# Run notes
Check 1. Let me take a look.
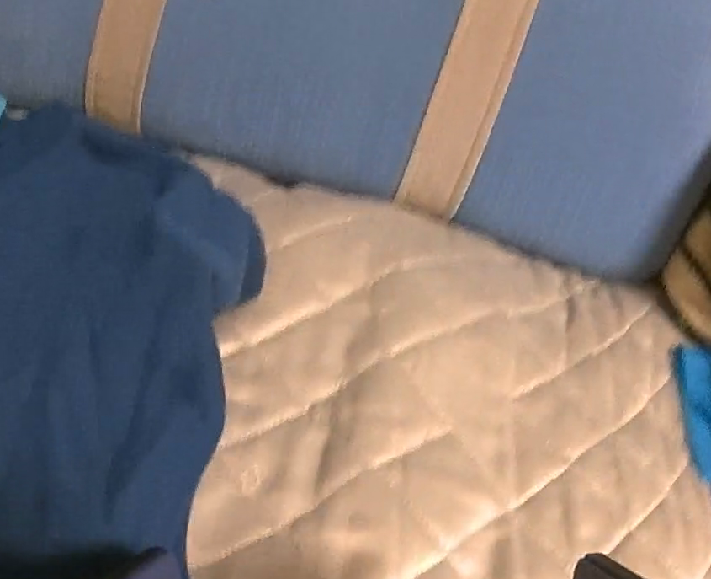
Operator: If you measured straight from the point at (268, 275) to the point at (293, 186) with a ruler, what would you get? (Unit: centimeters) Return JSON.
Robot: {"estimate_cm": 10.9}
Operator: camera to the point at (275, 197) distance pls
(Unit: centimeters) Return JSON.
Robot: {"estimate_cm": 37.6}
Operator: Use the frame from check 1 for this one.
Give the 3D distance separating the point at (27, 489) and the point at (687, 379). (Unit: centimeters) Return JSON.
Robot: {"estimate_cm": 36.9}
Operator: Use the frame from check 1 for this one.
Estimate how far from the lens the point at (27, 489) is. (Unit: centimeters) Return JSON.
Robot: {"estimate_cm": 16.0}
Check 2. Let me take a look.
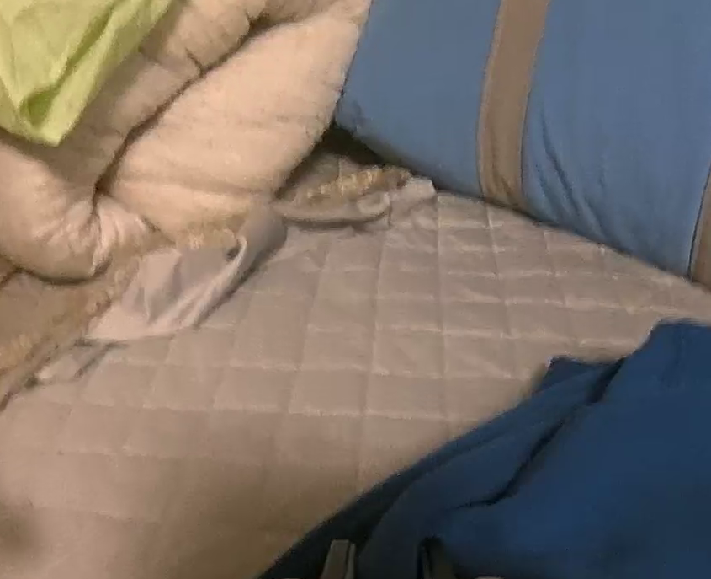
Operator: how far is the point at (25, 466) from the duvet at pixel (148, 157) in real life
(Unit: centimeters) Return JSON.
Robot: {"estimate_cm": 29.4}
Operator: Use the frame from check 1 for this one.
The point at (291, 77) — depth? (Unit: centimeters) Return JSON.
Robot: {"estimate_cm": 37.8}
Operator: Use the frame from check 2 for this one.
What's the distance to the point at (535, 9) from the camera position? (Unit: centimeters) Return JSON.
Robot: {"estimate_cm": 46.2}
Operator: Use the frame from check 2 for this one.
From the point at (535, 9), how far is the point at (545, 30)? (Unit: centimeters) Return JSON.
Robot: {"estimate_cm": 2.2}
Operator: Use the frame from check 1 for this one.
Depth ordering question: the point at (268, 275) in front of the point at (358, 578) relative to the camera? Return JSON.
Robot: {"estimate": false}
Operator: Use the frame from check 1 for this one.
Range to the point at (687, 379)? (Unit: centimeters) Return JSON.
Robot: {"estimate_cm": 35.9}
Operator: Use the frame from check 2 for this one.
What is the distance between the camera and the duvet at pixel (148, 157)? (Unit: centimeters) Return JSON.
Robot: {"estimate_cm": 51.1}
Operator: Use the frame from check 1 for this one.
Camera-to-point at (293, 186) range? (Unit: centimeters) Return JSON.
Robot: {"estimate_cm": 41.0}
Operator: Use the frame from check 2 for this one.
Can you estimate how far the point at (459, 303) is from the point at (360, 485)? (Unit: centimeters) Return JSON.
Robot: {"estimate_cm": 18.5}
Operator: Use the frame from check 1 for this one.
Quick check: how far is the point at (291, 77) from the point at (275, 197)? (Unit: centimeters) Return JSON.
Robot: {"estimate_cm": 7.9}
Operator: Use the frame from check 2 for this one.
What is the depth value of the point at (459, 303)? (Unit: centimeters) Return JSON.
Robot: {"estimate_cm": 43.0}
